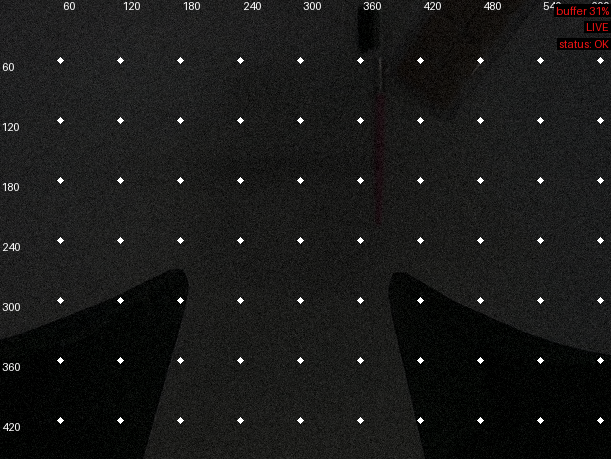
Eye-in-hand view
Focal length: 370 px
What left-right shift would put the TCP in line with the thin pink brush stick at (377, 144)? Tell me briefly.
About 2.1 inches right, I think.

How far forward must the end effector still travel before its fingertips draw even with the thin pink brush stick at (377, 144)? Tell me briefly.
Something like 4.4 inches.

